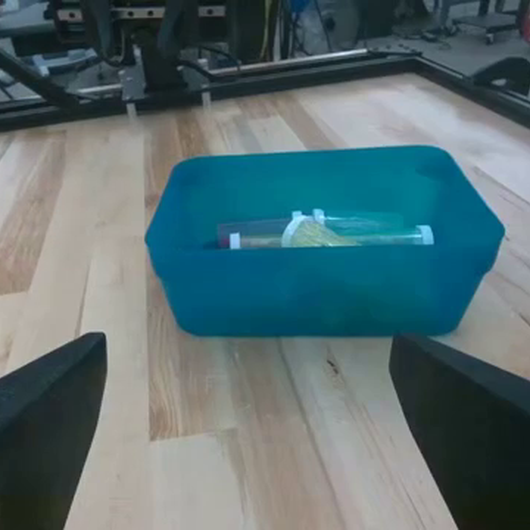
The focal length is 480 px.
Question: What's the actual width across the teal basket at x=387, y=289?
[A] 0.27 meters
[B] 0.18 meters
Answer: B

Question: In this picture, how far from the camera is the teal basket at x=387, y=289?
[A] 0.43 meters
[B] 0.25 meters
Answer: B

